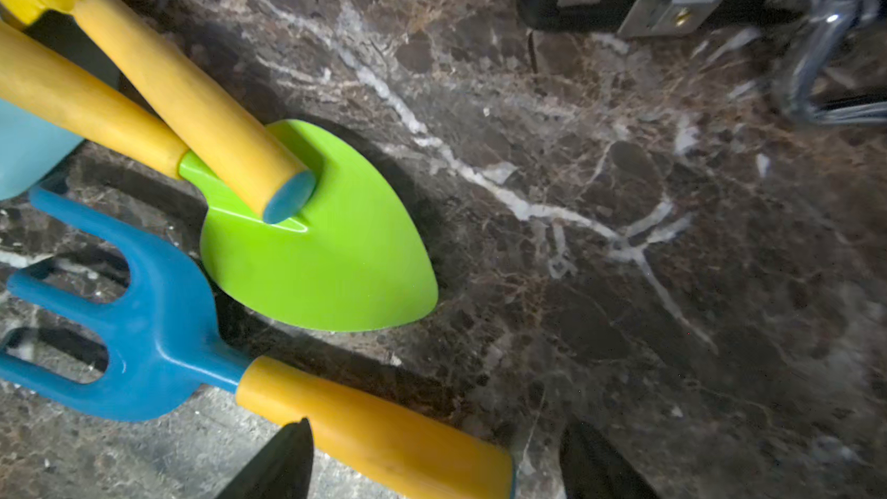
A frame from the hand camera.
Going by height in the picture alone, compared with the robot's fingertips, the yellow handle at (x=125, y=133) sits higher.
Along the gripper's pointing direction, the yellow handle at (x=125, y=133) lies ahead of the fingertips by 7.6 cm.
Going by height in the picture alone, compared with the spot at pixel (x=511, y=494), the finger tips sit higher.
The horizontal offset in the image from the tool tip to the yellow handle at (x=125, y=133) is 12.0 cm left.
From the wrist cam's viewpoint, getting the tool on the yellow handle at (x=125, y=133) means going up.
